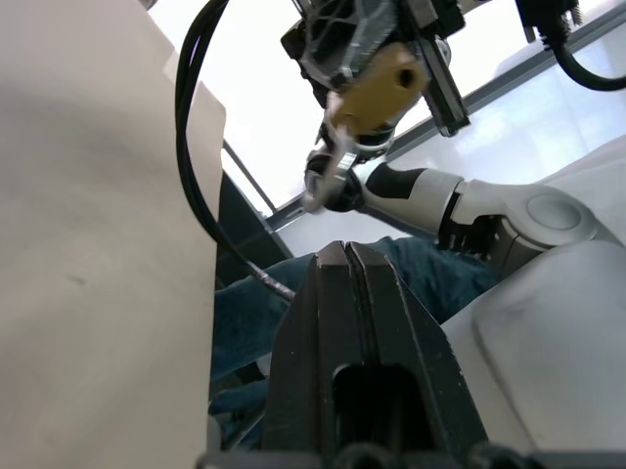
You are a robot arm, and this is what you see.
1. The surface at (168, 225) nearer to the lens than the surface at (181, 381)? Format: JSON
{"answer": false}
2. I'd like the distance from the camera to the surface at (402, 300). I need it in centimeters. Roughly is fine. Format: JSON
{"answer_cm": 7}
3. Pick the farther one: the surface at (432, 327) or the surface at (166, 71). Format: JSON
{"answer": "surface at (166, 71)"}
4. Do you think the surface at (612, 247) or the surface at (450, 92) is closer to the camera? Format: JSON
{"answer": "surface at (450, 92)"}
